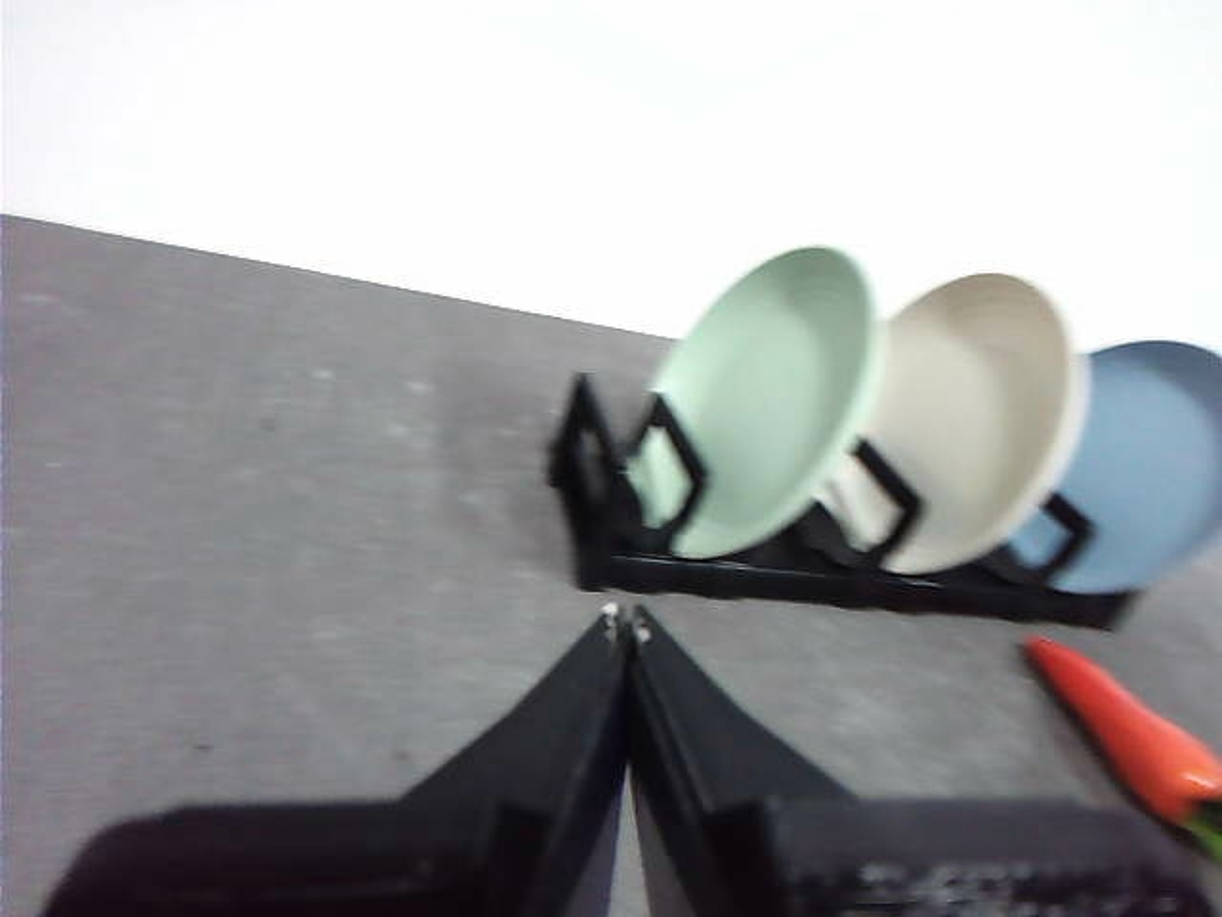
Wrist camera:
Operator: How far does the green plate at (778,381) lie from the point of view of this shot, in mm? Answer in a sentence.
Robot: Judging by eye, the green plate at (778,381) is 523 mm from the camera.
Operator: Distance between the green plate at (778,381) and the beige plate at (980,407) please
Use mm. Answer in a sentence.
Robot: distance from the green plate at (778,381) to the beige plate at (980,407) is roughly 135 mm
